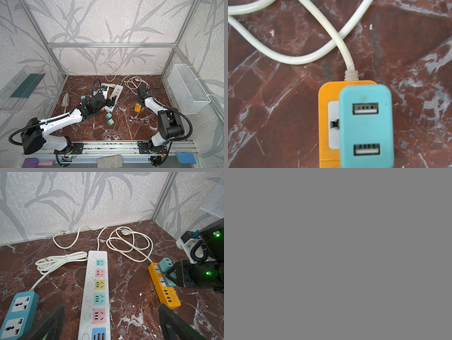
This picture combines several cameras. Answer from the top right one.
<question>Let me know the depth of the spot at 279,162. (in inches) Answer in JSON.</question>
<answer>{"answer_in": 6.3}</answer>
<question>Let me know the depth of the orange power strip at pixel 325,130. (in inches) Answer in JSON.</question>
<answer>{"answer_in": 4.7}</answer>
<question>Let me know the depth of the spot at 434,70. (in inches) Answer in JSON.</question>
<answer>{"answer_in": 5.5}</answer>
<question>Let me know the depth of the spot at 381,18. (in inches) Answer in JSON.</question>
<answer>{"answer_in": 6.3}</answer>
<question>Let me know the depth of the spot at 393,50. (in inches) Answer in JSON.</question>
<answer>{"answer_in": 6.0}</answer>
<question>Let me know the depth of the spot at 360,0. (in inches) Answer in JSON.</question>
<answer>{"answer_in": 6.6}</answer>
